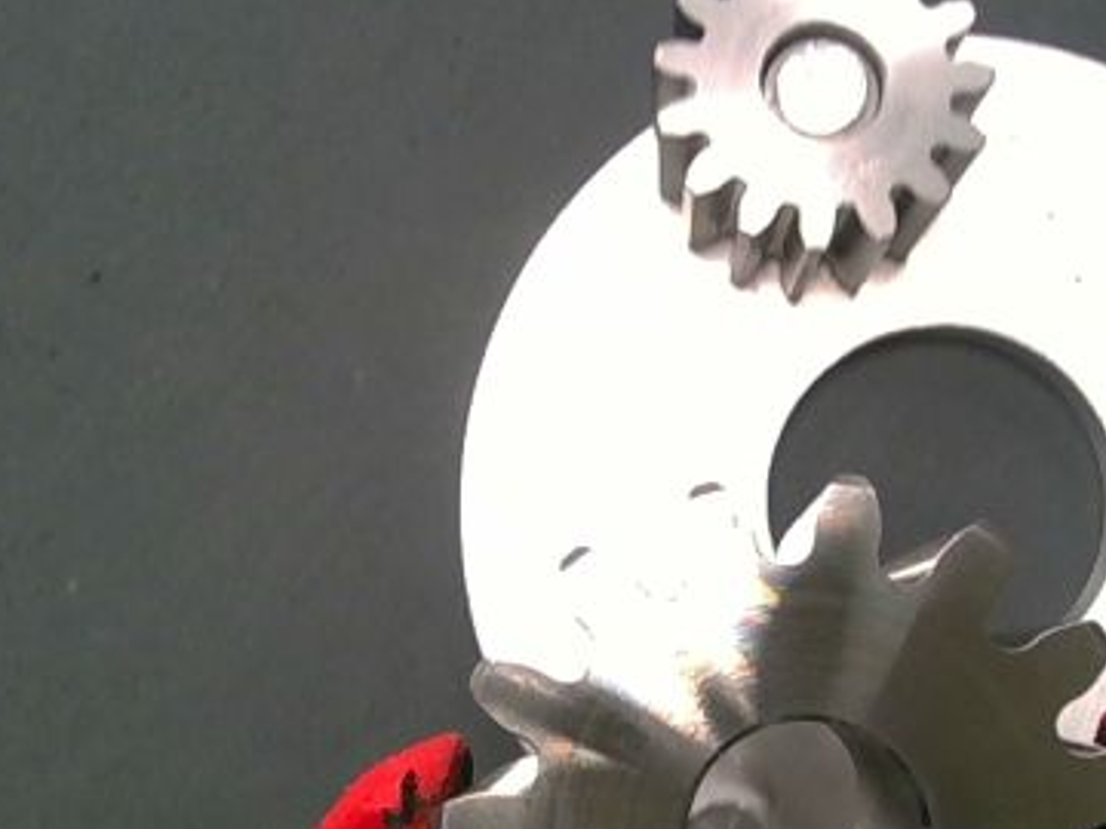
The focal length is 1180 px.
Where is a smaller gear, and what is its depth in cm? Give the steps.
Pixel: (815, 93)
Edge pixels: (658, 108), (972, 108)
Span in pixels = 972 - 658 = 314 px
Real span ~ 4.0 cm
Distance from the camera = focal length * real span / span in pixels = 1180 * 4.0 / 314 = 15.0 cm
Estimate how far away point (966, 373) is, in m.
0.18
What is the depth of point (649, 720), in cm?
7.7
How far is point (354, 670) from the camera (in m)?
0.17
